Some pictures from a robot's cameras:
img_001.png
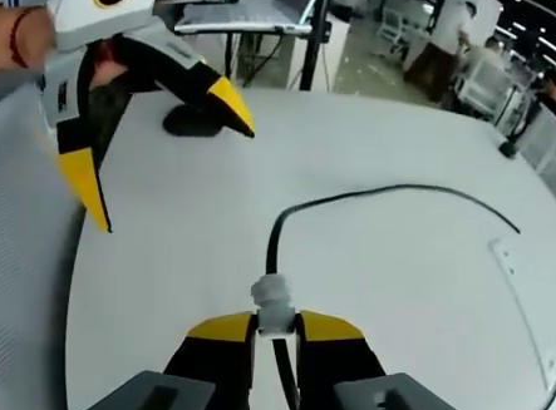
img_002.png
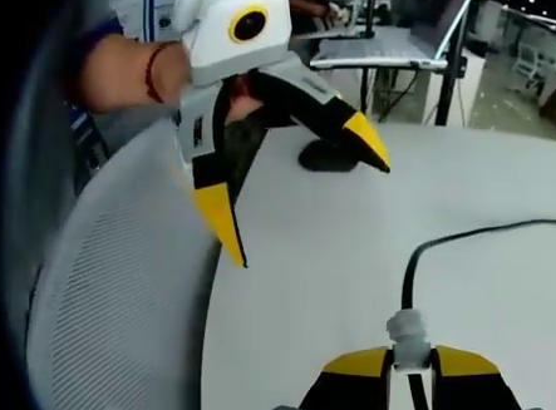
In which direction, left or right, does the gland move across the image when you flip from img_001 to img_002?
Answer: right
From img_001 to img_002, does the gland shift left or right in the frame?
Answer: right
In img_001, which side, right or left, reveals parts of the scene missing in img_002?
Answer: right
